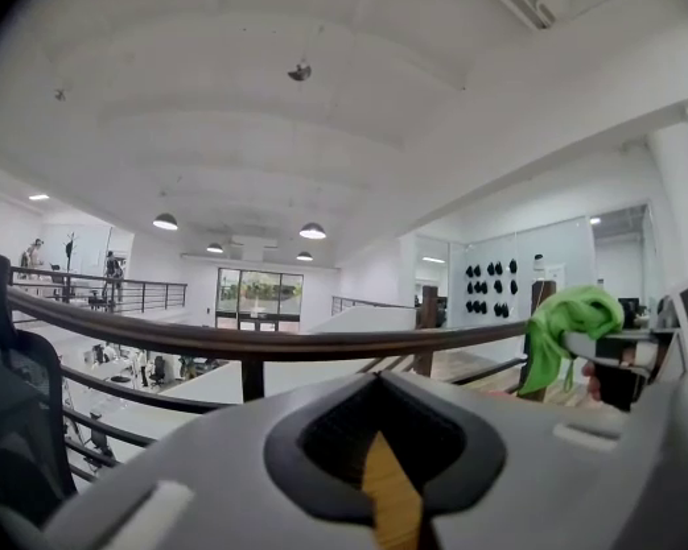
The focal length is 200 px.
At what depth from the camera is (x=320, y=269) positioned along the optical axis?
544.3 centimetres

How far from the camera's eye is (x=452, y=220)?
358.6 cm

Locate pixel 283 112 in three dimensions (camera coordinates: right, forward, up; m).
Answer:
(-0.900, 2.295, 2.232)

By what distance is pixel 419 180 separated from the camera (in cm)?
235.9

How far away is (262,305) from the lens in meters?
5.299

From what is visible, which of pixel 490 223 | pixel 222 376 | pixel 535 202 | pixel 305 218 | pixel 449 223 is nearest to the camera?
pixel 222 376

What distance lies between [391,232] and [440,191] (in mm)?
1170

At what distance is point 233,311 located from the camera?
5248mm

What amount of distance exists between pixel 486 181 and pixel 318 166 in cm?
285.8

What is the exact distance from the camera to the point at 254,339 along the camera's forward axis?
48.5 centimetres

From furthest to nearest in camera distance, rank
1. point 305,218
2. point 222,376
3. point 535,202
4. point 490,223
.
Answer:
point 305,218
point 490,223
point 535,202
point 222,376

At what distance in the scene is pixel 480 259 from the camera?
10.958ft

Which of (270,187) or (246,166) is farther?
(270,187)

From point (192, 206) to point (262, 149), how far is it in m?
2.723

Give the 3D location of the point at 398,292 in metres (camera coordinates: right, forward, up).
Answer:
(0.897, 3.202, -0.288)

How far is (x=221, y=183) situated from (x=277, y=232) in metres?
2.062

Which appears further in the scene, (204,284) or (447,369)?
(204,284)

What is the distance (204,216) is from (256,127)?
10.804 feet

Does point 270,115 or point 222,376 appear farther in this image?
point 270,115

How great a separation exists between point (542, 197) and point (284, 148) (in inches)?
167.33

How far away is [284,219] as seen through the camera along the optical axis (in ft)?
16.313

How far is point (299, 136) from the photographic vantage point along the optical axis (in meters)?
2.710

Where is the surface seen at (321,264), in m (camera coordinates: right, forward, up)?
(-0.617, 5.457, 0.290)
